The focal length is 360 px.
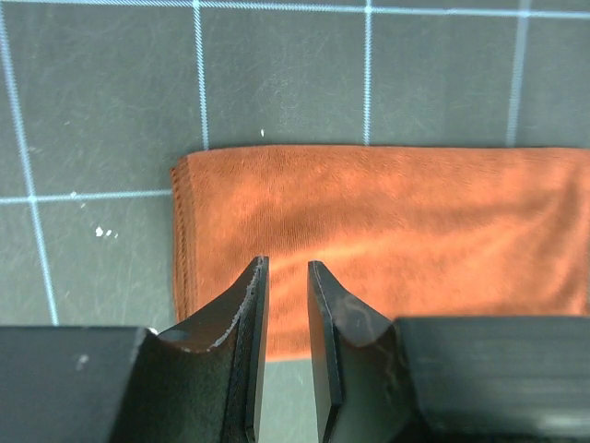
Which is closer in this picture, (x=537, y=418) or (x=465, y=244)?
(x=537, y=418)

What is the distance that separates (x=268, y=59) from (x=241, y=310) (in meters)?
0.18

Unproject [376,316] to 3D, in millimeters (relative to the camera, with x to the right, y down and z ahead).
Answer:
(19, 22, 86)

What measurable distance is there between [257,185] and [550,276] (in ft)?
0.76

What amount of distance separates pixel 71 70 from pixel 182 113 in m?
0.06

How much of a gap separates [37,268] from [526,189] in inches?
13.05

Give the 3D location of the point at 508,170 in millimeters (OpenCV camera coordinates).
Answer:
(147, -37, 249)

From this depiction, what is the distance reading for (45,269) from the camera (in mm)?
225

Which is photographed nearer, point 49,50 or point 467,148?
point 49,50

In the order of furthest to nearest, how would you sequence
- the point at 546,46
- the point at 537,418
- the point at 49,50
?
the point at 546,46 > the point at 49,50 > the point at 537,418

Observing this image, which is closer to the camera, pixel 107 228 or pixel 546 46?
pixel 107 228

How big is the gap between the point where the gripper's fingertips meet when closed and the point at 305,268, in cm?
9.1

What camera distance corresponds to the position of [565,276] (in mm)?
273

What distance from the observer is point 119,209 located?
0.737ft

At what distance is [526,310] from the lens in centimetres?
27.6

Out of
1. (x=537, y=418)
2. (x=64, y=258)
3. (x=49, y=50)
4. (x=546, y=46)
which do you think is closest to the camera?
(x=537, y=418)

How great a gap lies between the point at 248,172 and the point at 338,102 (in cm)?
7.4

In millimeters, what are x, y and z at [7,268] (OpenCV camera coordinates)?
(-178, 28, 221)

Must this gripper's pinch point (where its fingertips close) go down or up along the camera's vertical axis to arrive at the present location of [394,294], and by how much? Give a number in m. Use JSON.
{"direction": "down", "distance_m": 0.032}

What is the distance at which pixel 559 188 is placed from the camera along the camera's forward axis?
26.0cm

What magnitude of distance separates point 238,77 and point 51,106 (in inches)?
4.29

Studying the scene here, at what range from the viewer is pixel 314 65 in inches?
8.87

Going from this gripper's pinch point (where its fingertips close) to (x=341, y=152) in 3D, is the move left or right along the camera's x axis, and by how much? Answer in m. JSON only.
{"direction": "right", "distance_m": 0.032}

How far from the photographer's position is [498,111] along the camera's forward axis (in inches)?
9.91

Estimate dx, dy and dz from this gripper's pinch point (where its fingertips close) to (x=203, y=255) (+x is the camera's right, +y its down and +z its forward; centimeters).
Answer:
(-5.4, 0.1, 7.6)

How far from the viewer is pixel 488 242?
10.14 inches

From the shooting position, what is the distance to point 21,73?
20.0 centimetres
